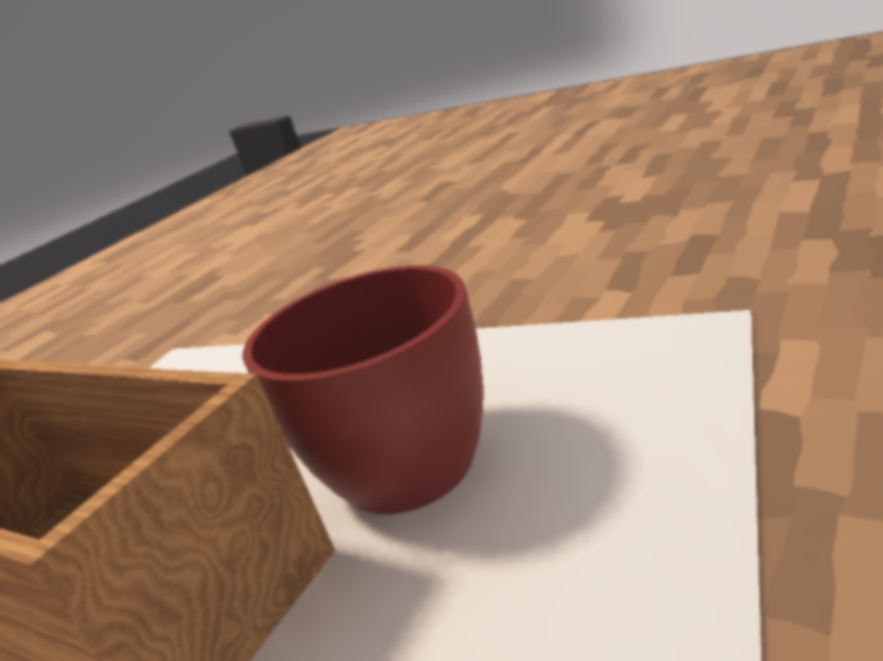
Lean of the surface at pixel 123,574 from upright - 0°
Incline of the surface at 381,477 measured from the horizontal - 76°
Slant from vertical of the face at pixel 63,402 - 0°
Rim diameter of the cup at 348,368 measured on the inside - 3.4 inches
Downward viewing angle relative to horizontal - 26°
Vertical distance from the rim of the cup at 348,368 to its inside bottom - 3.0 inches
